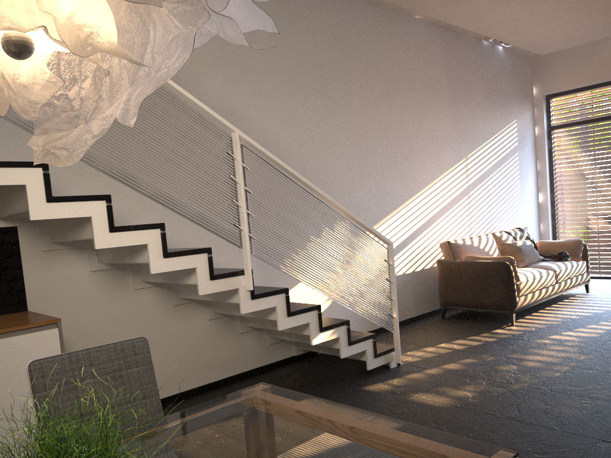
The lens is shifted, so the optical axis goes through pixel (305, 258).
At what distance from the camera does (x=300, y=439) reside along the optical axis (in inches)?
57.5

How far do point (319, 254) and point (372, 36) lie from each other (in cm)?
308

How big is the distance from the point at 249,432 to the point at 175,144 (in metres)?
1.94

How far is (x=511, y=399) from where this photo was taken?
351 cm

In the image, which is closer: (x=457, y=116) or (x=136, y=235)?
(x=136, y=235)

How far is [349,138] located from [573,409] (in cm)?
327

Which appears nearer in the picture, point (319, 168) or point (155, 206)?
point (155, 206)

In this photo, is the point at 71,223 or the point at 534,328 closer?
the point at 71,223

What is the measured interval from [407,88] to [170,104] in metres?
3.82

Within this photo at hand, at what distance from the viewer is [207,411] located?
174cm

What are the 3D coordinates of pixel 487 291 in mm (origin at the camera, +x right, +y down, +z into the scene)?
(1959, 364, 5677)

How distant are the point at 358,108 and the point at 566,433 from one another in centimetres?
372

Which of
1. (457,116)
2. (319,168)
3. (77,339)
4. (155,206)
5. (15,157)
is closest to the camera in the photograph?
(15,157)

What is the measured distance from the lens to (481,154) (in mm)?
7242

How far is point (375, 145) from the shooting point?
5687mm

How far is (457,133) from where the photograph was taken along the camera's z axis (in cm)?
683

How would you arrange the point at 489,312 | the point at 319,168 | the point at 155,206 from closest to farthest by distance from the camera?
the point at 155,206, the point at 319,168, the point at 489,312

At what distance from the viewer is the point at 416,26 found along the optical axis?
6214 mm

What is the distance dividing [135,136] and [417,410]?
7.93 feet

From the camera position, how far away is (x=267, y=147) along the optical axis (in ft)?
15.3

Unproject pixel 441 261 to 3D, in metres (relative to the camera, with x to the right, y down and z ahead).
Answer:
(1.57, 0.04, 6.09)

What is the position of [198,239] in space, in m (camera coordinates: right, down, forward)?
(-0.85, -0.15, 4.19)

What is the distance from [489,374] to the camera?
406 cm
